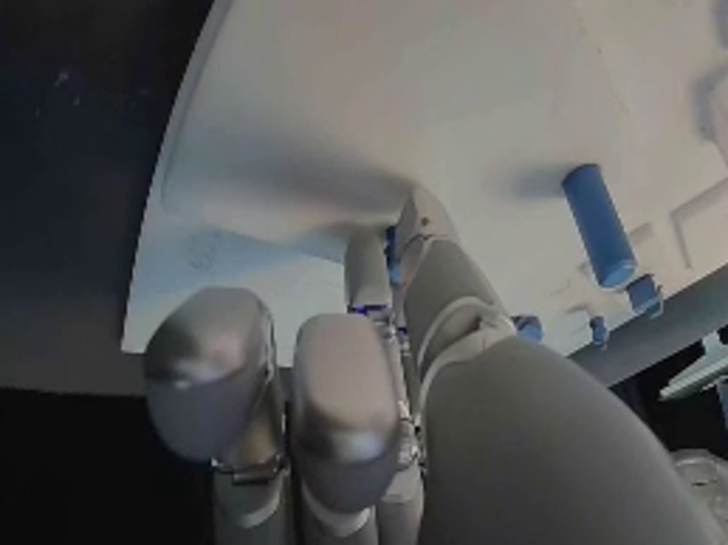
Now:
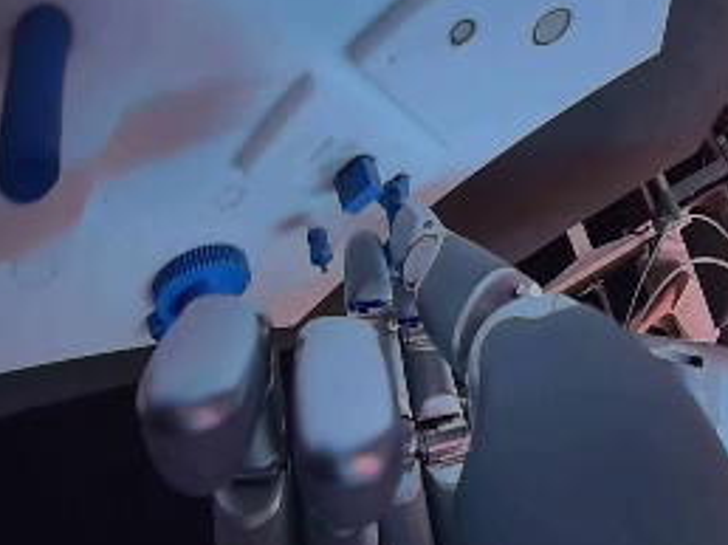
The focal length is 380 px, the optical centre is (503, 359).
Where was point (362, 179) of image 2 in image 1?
[650, 291]
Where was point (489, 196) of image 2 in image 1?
[688, 302]
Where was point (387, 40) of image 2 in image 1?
[700, 210]
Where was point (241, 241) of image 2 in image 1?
[541, 317]
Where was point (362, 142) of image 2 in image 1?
[652, 265]
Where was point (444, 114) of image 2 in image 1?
[701, 251]
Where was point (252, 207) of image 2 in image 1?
[566, 296]
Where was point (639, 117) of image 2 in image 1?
out of view
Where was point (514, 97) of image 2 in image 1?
out of view
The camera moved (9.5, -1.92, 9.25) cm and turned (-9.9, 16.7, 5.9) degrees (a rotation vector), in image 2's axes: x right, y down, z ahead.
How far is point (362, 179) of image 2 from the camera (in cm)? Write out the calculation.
Match in image 1: (650, 291)
Lens distortion: too large to triangulate
Depth ≈ 18.2 cm
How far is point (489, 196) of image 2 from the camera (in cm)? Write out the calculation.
Match in image 1: (688, 302)
Lens distortion: too large to triangulate
Depth ≈ 35.3 cm
